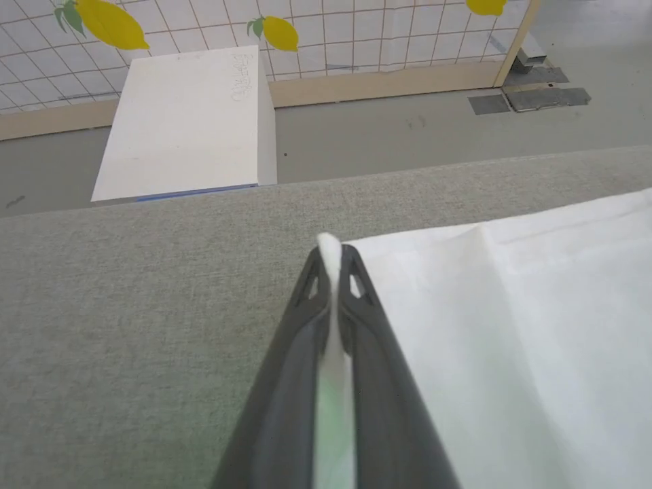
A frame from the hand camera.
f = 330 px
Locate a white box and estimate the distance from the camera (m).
(187, 123), 0.484 meters
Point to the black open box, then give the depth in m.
can't see any black open box
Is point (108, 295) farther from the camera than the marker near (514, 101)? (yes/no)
not visible
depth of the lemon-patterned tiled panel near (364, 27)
0.542 meters
